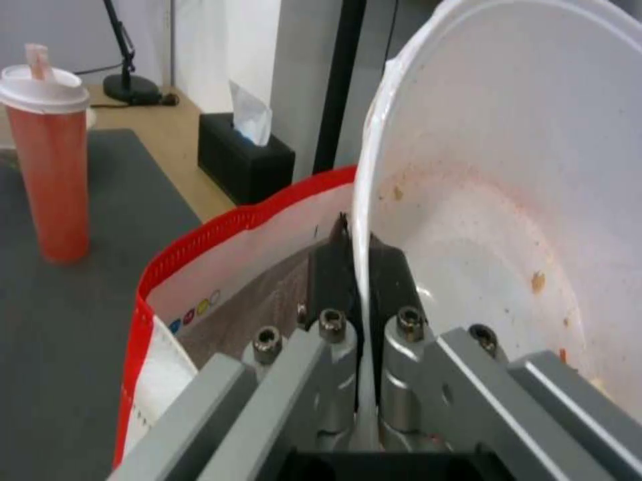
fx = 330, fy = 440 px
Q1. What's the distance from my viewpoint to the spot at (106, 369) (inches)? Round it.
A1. 15 inches

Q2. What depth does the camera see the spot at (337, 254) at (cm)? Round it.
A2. 12 centimetres

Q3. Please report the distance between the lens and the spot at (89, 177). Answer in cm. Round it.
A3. 63 centimetres

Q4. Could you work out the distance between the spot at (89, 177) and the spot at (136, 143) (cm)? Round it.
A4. 16 centimetres

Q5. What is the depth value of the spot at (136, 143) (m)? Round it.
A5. 0.77 metres

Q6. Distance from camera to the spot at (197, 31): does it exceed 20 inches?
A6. Yes

